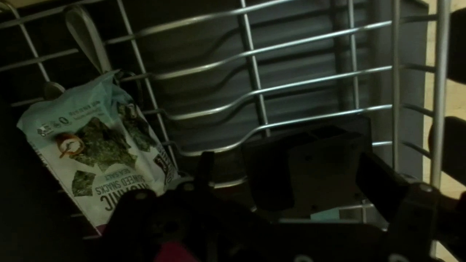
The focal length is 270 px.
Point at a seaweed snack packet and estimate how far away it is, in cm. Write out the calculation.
Pixel: (95, 138)
Opposite edges: (54, 177), (144, 118)
Size in the image = √((144 − 54)² + (177 − 118)²) = 108 px
True size ≈ 8.4 cm
Distance from the camera = focal length × true size / size in the image = 270 × 8.4 / 108 = 21.0 cm
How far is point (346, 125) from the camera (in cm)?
19.7
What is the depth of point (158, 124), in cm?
23.9
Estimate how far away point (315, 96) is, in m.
0.230
